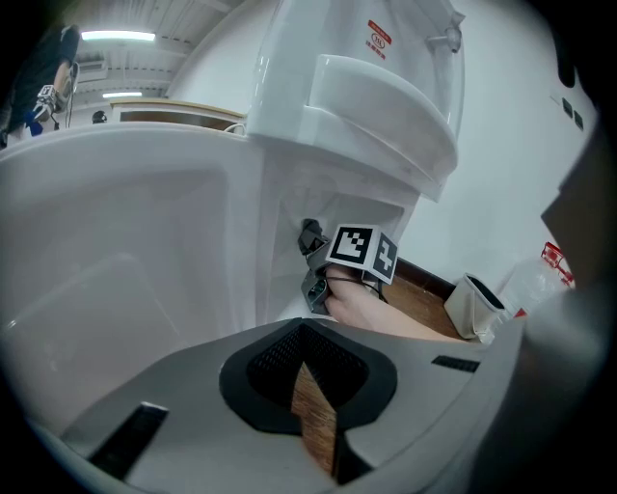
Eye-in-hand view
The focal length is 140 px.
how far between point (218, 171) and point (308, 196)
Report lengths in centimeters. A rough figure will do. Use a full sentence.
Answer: The 3D distance between point (218, 171) and point (308, 196) comes to 27 centimeters.
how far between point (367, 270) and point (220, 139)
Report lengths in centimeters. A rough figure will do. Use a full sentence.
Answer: The 3D distance between point (367, 270) and point (220, 139) comes to 18 centimeters.
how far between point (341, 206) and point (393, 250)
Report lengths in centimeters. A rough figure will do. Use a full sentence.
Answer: The 3D distance between point (341, 206) and point (393, 250) comes to 21 centimeters.
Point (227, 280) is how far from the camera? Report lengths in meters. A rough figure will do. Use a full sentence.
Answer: Point (227, 280) has a depth from the camera of 0.11 meters.
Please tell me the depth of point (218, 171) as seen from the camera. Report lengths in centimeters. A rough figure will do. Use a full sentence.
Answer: The distance from the camera to point (218, 171) is 7 centimeters.
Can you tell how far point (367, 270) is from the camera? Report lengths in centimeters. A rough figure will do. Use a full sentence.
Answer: In this image, the depth of point (367, 270) is roughly 16 centimeters.
